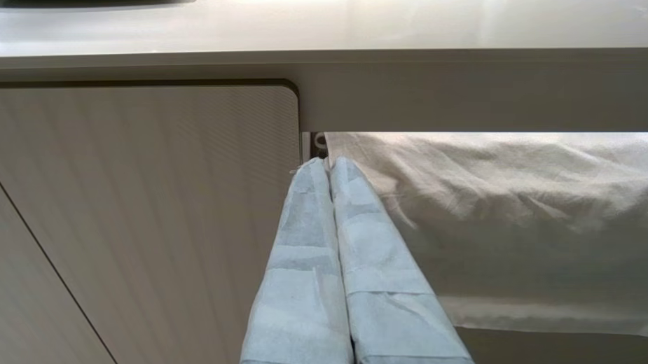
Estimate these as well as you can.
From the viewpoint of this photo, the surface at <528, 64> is 483 millimeters away.
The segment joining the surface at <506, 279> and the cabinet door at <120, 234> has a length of 652 millimeters.
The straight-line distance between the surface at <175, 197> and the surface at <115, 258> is 186 millimeters.
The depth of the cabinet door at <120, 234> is 647 millimeters.
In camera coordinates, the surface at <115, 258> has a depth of 686 millimeters.
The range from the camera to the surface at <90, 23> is 529 millimeters.
